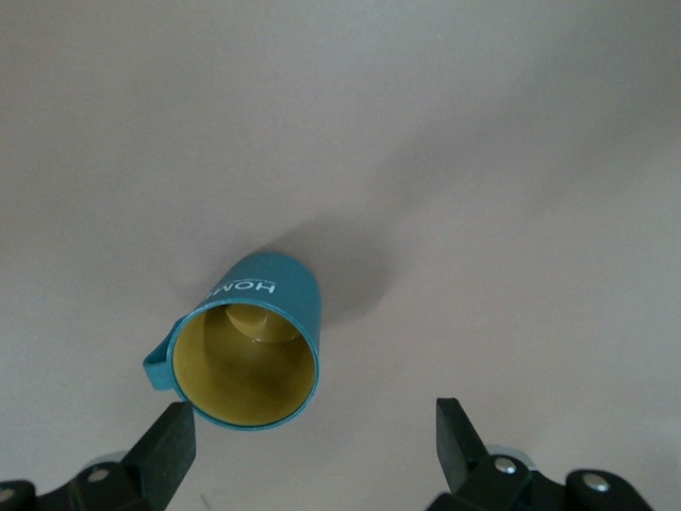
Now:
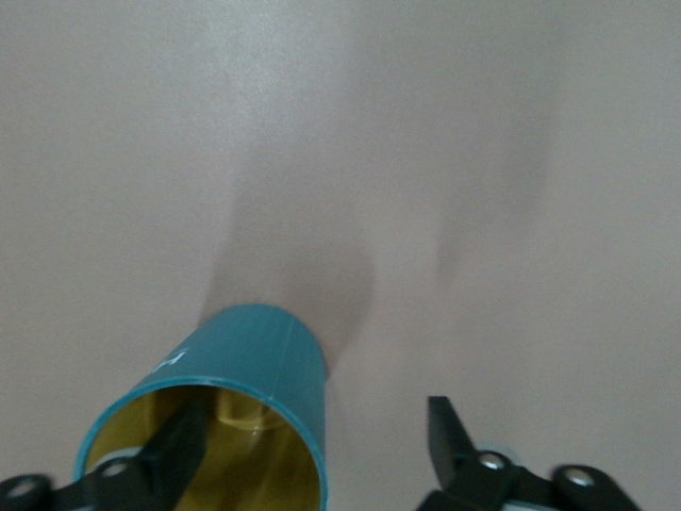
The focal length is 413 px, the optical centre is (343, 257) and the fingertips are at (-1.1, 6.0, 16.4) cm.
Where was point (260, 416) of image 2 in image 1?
[265, 330]
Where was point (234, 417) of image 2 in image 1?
[241, 321]
